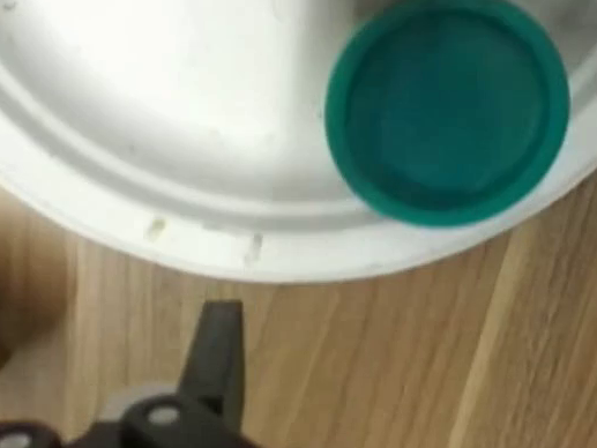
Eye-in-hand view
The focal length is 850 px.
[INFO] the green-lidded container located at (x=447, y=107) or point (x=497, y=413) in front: The green-lidded container located at (x=447, y=107)
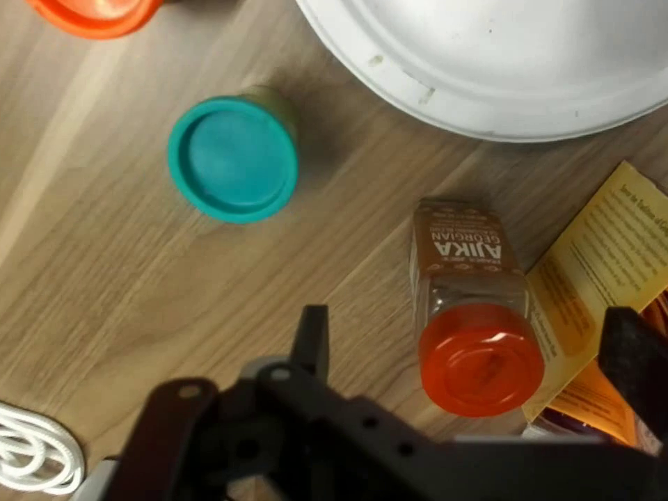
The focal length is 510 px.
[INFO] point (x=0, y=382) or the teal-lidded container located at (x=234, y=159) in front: The teal-lidded container located at (x=234, y=159)
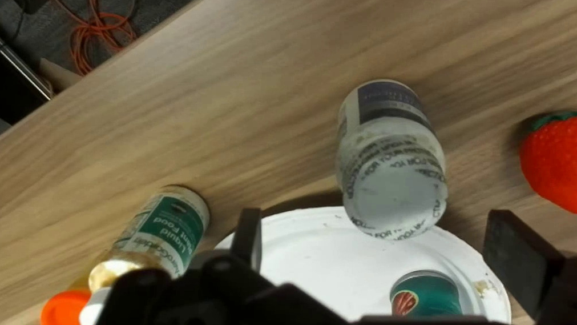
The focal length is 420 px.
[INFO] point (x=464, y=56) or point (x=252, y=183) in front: Point (x=464, y=56)
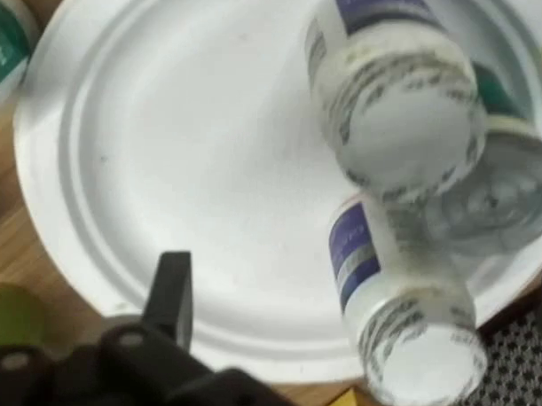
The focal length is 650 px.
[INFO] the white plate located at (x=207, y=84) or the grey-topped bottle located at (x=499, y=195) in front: The grey-topped bottle
